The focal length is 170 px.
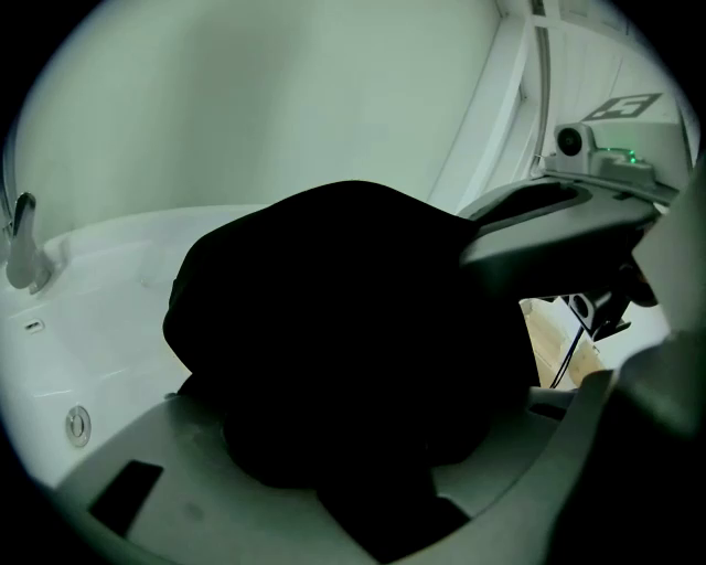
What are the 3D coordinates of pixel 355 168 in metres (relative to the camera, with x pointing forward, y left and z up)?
(0.496, -0.006, 0.383)

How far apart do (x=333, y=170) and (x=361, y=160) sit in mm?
110

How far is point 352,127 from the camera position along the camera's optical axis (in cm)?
39.0

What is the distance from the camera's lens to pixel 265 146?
0.302 meters

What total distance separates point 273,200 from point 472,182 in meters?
0.958

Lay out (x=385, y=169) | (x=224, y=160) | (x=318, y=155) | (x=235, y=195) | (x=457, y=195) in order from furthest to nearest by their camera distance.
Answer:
(x=457, y=195) → (x=385, y=169) → (x=318, y=155) → (x=235, y=195) → (x=224, y=160)

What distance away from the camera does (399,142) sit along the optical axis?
0.516 metres

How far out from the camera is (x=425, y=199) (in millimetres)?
855

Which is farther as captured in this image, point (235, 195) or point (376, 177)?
point (376, 177)

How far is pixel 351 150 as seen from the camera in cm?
44.2

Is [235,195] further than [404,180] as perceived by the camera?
No

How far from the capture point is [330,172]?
457mm

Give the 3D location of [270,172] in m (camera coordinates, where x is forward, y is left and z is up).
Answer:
(0.354, 0.211, 0.279)

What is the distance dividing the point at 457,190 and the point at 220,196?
3.357ft

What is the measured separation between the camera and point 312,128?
337 millimetres

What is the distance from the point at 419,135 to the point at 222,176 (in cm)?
72.9

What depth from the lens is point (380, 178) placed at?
58.3cm
